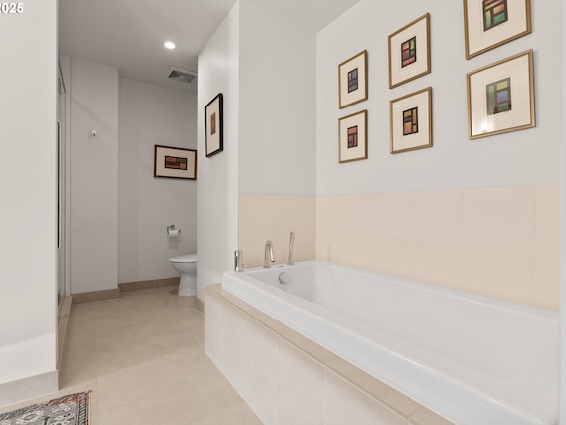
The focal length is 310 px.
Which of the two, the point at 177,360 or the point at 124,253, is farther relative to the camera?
the point at 124,253

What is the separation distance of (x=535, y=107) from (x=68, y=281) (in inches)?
158

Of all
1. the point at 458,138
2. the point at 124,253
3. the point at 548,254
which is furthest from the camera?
the point at 124,253

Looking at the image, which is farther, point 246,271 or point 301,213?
point 301,213

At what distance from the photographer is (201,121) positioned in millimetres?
3012

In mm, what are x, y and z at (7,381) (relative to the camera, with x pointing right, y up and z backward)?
(-1379, -850, -1604)

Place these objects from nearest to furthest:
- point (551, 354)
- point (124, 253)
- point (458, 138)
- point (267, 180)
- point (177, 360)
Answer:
point (551, 354), point (458, 138), point (177, 360), point (267, 180), point (124, 253)

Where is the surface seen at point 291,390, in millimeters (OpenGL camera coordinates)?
(36, -676, -1163)

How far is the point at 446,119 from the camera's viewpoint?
167cm

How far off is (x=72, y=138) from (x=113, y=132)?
1.29 ft

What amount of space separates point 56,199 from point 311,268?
5.45 feet

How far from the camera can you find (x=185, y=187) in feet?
13.6

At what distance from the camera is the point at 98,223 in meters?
3.43

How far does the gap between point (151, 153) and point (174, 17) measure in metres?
1.80

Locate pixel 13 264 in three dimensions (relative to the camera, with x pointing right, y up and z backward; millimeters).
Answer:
(-1379, -266, -1638)

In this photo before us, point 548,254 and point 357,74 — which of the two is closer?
point 548,254

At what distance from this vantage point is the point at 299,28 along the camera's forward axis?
2.53 m

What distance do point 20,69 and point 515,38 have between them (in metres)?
2.44

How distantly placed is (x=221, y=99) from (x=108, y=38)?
1.33 metres

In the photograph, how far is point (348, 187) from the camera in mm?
2317

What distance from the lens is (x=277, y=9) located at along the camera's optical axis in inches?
92.5

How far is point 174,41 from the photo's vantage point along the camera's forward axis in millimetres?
2885

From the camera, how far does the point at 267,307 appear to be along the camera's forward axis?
1.46m
